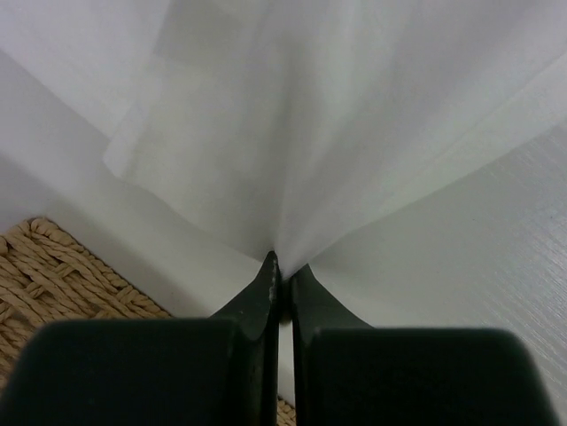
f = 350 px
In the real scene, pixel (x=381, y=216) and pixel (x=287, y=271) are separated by 4.0 centimetres, point to point.
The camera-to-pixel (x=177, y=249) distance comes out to 17.1 centimetres.
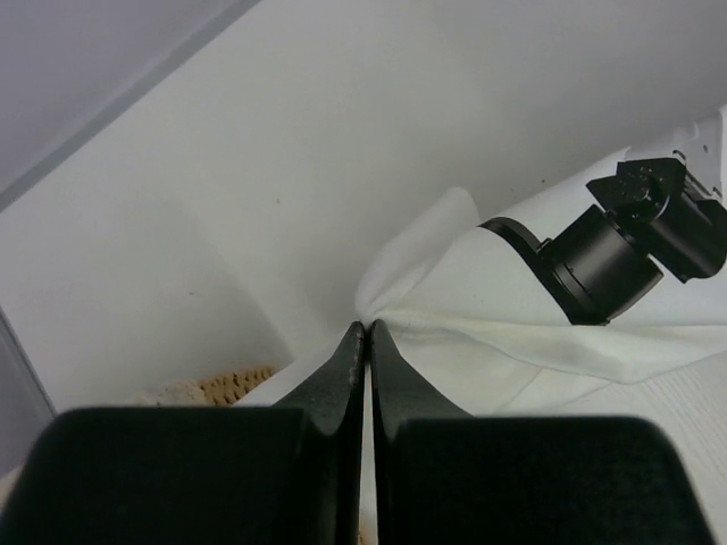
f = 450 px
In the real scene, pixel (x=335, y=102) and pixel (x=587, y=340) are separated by 37.7 centimetres, point to point.
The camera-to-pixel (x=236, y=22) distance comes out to 49.3 centimetres.
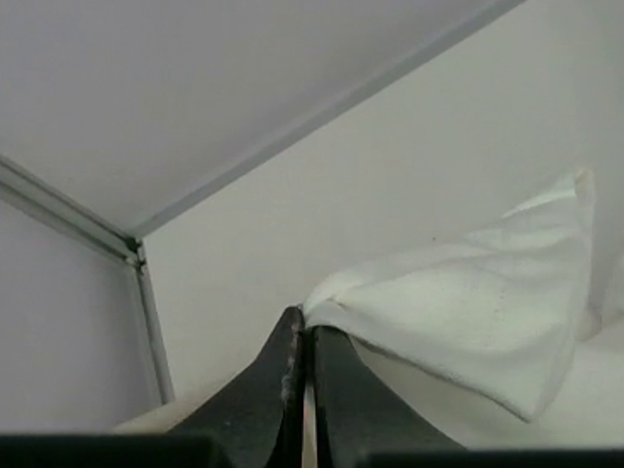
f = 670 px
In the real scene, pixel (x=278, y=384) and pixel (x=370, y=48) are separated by 70.2 centimetres, point to point.
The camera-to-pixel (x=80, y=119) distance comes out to 70.6 centimetres.
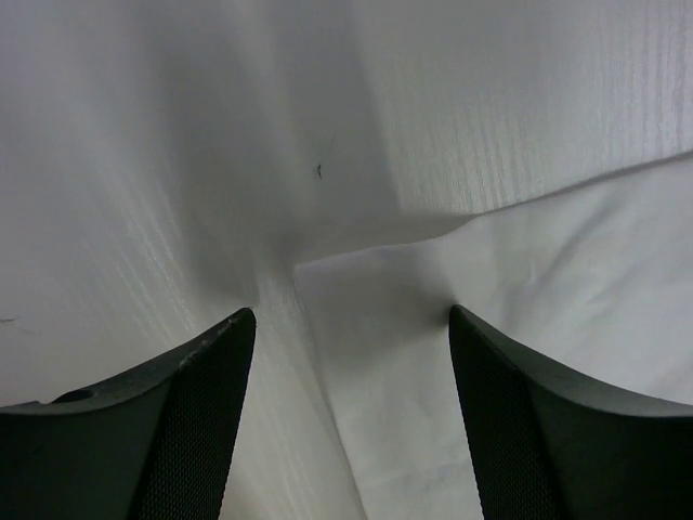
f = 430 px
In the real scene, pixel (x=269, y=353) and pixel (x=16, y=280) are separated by 9.2 centimetres, point to point.
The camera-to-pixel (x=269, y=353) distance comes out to 16.7 centimetres.
